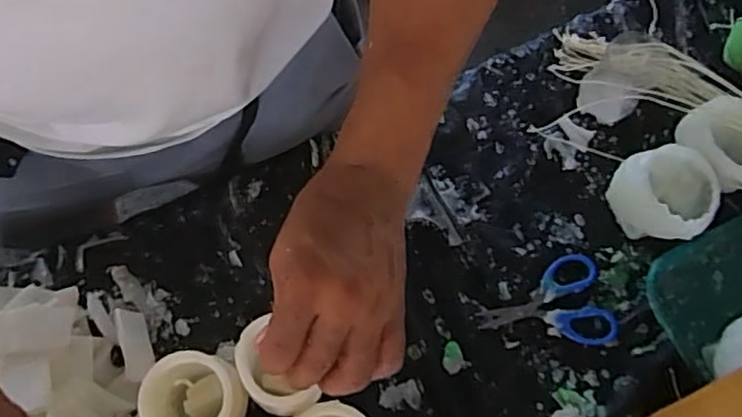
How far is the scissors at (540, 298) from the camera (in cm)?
55.6
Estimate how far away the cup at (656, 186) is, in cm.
56.4
